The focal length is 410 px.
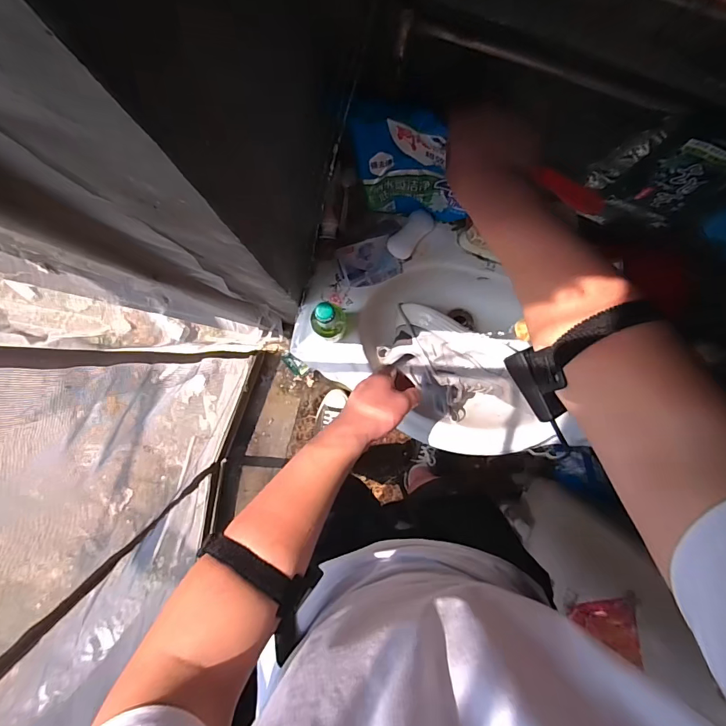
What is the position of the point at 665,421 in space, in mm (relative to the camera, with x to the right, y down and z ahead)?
(197, 37, 265)

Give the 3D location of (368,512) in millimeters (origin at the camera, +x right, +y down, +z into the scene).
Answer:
(9, 226, 624)

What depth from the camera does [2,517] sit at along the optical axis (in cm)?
148.1

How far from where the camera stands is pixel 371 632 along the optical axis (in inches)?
12.23

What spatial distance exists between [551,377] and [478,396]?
428 millimetres

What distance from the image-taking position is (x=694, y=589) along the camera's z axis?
0.223 meters

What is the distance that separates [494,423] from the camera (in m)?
0.703

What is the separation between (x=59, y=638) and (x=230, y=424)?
0.948 metres

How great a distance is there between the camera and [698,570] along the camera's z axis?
221 mm

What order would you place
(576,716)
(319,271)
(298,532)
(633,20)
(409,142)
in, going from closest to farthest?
1. (633,20)
2. (576,716)
3. (298,532)
4. (409,142)
5. (319,271)

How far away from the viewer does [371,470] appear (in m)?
1.385

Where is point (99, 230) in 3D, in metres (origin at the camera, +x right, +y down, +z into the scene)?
(-0.248, -0.125, 0.378)

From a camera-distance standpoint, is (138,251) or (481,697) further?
(138,251)

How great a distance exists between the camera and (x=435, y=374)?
2.146 feet

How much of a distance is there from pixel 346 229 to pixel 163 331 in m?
1.031

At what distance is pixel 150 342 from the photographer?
4.718ft

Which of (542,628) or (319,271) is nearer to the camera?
(542,628)

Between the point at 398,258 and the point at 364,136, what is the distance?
196 millimetres

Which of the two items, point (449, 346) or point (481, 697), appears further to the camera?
point (449, 346)

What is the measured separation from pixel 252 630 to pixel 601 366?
339mm

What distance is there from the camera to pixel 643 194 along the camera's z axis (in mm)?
359

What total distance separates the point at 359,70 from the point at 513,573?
57.9 cm

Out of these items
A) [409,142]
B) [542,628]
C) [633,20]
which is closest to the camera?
[633,20]
